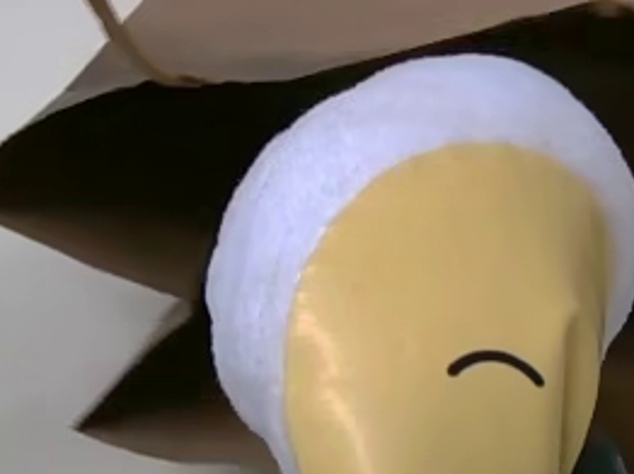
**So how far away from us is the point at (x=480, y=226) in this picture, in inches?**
About 2.9 inches.

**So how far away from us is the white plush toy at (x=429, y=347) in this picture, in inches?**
About 2.6 inches.

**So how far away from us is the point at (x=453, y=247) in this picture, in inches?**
About 2.8 inches.

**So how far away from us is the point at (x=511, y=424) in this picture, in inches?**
About 2.5 inches.

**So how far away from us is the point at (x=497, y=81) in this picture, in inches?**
About 3.6 inches.

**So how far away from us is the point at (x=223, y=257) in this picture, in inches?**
About 3.4 inches.

